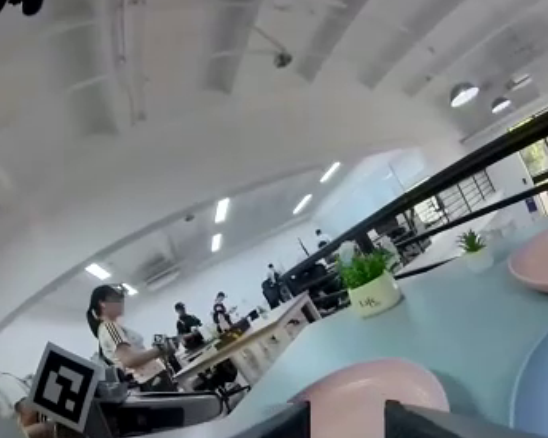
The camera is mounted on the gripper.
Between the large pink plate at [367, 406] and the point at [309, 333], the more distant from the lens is the point at [309, 333].
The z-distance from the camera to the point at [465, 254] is 0.37 m.
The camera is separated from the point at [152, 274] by 5.99 m.
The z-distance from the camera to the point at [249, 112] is 3.39 m.
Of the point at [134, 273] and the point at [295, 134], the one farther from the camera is the point at [134, 273].
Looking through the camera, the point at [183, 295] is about 5.96 m away.
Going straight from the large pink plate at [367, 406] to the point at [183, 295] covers 6.44 m.
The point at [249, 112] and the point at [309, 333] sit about 3.28 m from each other.
